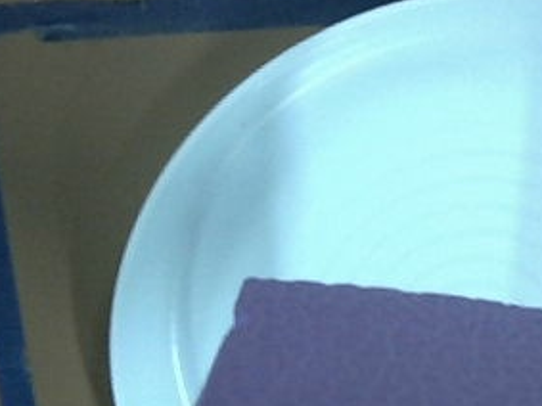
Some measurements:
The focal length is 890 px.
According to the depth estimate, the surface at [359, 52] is 22.0 centimetres from the camera.
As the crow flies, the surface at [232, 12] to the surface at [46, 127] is 5.8 centimetres.
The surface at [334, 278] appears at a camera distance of 23.9 centimetres.
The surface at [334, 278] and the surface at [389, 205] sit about 2.5 centimetres from each other.
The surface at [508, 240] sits 23.3 centimetres from the camera.
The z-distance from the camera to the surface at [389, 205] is 23.2 centimetres.
